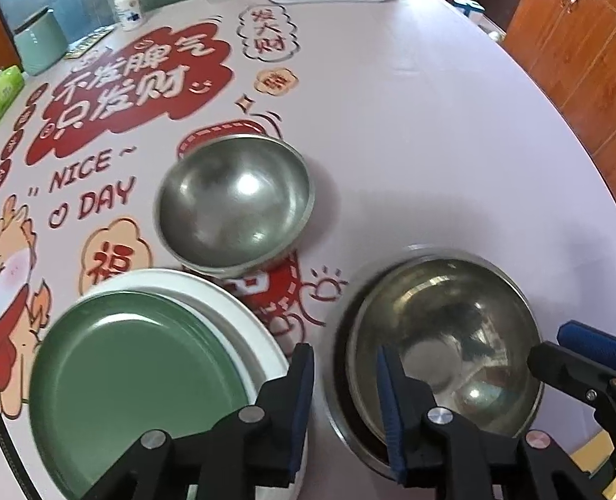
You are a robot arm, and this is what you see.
Is it the lone steel bowl at pixel [236, 202] or the nested steel bowls at pixel [442, 347] that's closer to the camera? -> The nested steel bowls
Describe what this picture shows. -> A black gripper is over a table with a printed cover, on which there are metal bowls and a green plate resting on a white one.
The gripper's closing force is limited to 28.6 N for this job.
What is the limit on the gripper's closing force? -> 28.6 N
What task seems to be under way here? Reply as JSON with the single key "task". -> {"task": "stacking bowls and plates"}
Compute the norm of the vector from the nested steel bowls at pixel [442, 347] to the lone steel bowl at pixel [236, 202]. A rough figure will do. -> 7 inches
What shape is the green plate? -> Round
